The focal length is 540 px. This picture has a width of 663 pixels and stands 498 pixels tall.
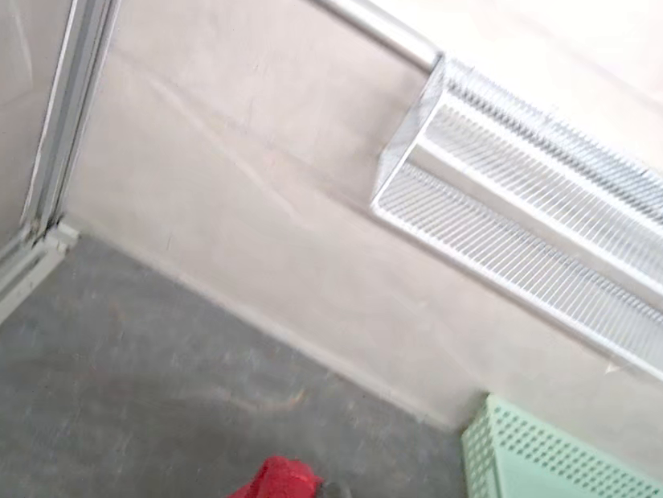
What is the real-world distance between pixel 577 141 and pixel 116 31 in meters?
0.52

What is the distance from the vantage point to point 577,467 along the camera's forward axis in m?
0.81

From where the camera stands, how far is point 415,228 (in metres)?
0.53

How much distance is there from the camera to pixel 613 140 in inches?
22.62

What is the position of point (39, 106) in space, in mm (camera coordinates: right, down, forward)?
(-333, -153, 595)

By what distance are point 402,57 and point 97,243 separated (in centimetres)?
44.7

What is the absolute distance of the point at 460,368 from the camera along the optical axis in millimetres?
767

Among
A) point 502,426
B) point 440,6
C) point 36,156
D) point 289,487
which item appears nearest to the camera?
point 289,487

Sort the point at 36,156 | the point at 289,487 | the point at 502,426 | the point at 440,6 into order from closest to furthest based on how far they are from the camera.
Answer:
the point at 289,487, the point at 440,6, the point at 36,156, the point at 502,426

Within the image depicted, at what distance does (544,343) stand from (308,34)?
1.557 feet

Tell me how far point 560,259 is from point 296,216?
313 millimetres

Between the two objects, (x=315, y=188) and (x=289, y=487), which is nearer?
(x=289, y=487)

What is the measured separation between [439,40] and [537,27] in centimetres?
9.4

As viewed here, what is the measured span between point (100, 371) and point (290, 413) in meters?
0.23

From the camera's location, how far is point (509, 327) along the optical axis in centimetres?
71.9

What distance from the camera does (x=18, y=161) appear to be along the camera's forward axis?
0.61 meters

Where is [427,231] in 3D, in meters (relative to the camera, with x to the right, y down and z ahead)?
(0.095, -0.019, 0.542)

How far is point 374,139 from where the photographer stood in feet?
2.02

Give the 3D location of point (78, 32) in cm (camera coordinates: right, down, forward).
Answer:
(-28.4, -22.7, 58.1)

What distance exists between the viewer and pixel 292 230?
69.2 centimetres

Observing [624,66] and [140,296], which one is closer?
[624,66]

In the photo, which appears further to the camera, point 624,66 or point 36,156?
point 36,156

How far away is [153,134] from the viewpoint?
0.65m
